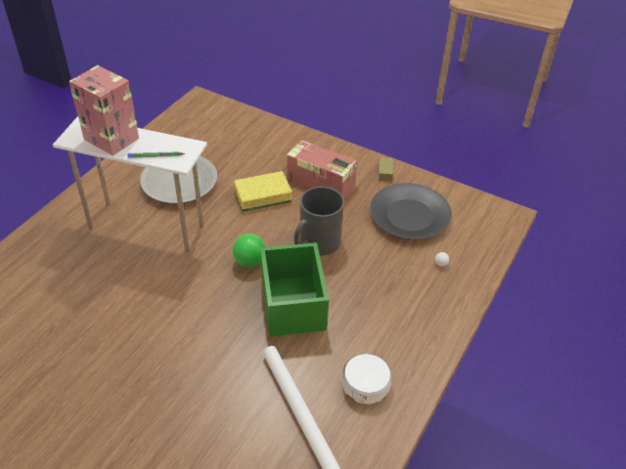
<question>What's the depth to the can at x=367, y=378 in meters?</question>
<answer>~1.22 m</answer>
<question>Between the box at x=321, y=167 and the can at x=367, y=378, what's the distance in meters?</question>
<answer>~0.52 m</answer>
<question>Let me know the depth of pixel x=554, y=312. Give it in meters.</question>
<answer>~2.30 m</answer>
